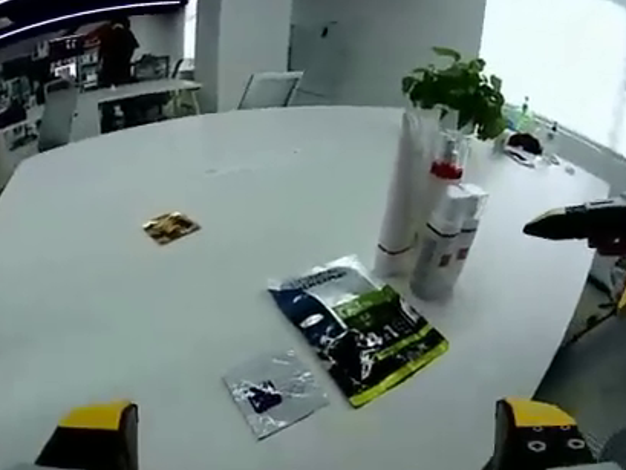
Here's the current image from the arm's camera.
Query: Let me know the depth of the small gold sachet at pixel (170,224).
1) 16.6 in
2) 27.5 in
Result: 1)
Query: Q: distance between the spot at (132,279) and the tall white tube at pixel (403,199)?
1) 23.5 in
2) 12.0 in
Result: 2)
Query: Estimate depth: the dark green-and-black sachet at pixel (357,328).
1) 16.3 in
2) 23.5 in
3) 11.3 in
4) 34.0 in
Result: 3)
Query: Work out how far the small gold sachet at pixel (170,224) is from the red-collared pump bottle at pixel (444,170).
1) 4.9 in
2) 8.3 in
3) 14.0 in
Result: 3)
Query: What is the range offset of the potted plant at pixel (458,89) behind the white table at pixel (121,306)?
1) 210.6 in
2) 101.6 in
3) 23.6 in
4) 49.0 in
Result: 3)
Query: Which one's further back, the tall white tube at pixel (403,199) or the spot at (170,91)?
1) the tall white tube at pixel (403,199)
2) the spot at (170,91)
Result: 2)
